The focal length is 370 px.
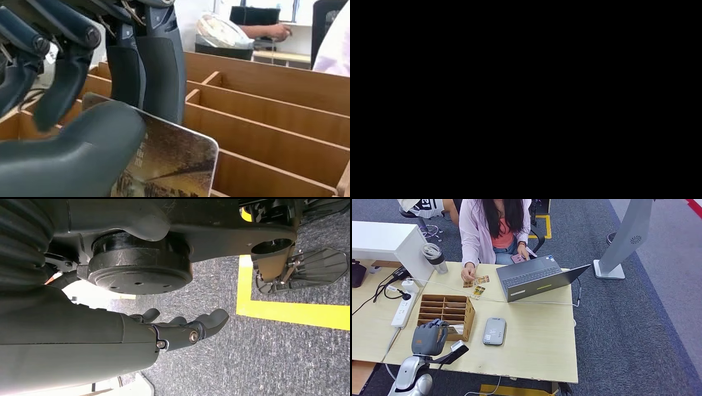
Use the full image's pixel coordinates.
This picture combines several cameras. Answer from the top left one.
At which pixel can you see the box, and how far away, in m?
(289, 144), 0.187 m

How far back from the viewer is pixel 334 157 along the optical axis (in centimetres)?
17.7

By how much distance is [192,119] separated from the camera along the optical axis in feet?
0.699

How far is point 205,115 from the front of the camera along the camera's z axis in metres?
0.209

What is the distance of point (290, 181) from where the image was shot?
0.162m

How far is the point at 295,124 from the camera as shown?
207mm

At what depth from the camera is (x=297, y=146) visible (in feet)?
0.606
